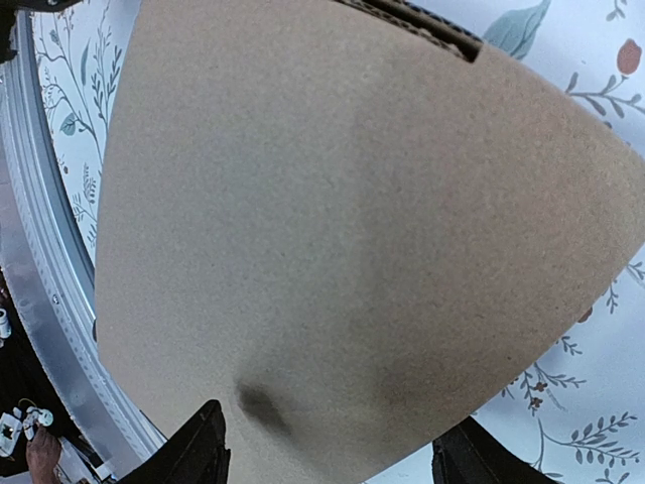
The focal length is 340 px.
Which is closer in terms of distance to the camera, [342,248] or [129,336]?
[342,248]

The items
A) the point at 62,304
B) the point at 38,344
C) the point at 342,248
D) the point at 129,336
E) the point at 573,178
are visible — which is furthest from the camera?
the point at 38,344

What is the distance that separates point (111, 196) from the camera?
0.101m

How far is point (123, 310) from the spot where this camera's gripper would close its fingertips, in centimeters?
8.7

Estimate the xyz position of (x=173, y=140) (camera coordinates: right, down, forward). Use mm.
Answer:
(-38, -25, 79)

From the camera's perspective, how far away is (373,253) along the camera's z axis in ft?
0.204

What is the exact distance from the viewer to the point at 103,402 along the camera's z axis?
29.4 cm

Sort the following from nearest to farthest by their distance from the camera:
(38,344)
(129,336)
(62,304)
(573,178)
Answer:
(573,178), (129,336), (62,304), (38,344)

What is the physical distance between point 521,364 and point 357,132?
5.2 cm

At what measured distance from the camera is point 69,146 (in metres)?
0.179

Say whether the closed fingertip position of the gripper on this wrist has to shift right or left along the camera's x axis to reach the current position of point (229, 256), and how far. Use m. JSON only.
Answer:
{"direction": "left", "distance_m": 0.024}

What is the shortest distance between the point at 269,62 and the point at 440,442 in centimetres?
10.4

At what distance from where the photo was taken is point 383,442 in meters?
0.075

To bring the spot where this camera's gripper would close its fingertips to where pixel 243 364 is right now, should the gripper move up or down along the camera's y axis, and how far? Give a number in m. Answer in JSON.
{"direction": "up", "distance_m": 0.018}

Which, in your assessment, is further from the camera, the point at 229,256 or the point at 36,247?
the point at 36,247

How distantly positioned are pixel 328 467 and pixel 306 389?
0.032 m

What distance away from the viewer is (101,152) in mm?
158

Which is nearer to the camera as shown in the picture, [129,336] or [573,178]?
[573,178]

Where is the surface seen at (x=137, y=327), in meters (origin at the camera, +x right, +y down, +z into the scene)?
(-0.071, 0.033, 0.115)

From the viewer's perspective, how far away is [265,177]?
6.8 cm

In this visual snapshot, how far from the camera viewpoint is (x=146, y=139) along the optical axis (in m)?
0.084

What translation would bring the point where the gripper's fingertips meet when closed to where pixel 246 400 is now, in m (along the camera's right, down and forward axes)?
(-0.025, -0.004, 0.001)

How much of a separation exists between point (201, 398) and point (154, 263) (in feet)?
0.166

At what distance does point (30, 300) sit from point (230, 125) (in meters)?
0.515

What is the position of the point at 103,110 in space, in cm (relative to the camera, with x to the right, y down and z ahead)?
(-11.8, -6.9, 14.8)

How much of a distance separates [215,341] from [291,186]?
0.054 meters

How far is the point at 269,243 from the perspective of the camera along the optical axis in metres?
0.073
